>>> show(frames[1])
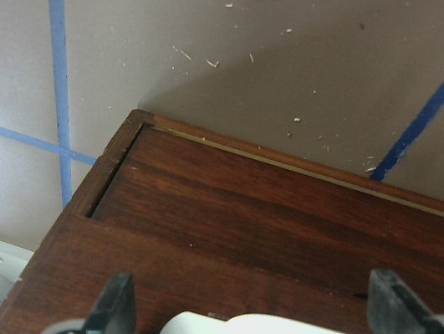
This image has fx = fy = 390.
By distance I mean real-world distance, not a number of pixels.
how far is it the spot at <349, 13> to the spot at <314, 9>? 0.7 in
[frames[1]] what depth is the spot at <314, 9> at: 8.4 in
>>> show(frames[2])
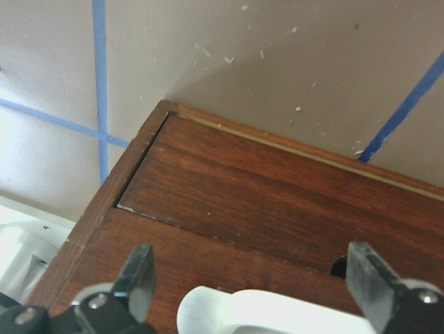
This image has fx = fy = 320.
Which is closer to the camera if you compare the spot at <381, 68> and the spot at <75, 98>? the spot at <381, 68>
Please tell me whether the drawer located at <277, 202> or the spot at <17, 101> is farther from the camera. the spot at <17, 101>
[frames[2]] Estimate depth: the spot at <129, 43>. 10.0 in
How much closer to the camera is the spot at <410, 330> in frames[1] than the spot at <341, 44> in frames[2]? 4.4 in
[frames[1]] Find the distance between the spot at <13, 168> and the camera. 14.3 in
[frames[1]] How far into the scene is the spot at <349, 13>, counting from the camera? 8.3 in
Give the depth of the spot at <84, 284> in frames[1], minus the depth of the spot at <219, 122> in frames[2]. -3.8 in
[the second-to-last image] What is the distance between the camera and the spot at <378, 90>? 9.3 in
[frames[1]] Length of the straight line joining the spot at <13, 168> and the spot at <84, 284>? 9.2 in
